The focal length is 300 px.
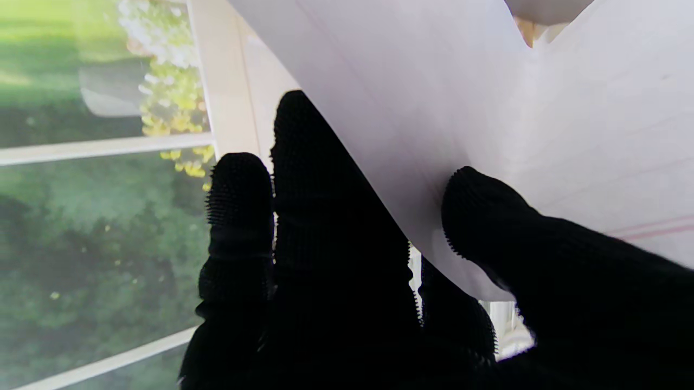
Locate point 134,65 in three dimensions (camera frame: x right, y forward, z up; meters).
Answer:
(-0.212, 0.282, 0.122)

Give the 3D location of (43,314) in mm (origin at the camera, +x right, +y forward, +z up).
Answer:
(-284, 266, -112)

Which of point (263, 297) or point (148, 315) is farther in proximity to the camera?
point (148, 315)

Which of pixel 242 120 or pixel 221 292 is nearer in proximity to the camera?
pixel 221 292

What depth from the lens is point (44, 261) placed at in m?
0.263

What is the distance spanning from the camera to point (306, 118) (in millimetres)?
83

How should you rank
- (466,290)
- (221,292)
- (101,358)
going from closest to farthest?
1. (221,292)
2. (466,290)
3. (101,358)

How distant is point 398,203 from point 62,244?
0.331 m

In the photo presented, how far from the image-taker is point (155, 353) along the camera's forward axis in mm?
314

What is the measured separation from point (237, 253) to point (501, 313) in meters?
0.888

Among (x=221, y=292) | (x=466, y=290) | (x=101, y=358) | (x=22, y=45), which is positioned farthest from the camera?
(x=101, y=358)

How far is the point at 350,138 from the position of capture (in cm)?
9.0

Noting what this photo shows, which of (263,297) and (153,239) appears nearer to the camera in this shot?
(263,297)

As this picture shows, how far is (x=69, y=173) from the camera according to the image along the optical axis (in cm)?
26.4

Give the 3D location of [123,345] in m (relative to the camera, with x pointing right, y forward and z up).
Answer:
(-0.234, 0.297, -0.156)

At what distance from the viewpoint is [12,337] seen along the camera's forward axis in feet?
0.848

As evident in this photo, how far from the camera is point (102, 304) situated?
0.936 ft

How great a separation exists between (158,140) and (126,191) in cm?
5.8

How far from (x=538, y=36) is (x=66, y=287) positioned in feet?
3.587

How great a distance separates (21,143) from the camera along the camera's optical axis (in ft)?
0.811

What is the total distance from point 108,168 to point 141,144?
0.036 meters

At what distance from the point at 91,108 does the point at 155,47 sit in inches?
3.25

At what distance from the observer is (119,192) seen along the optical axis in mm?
284
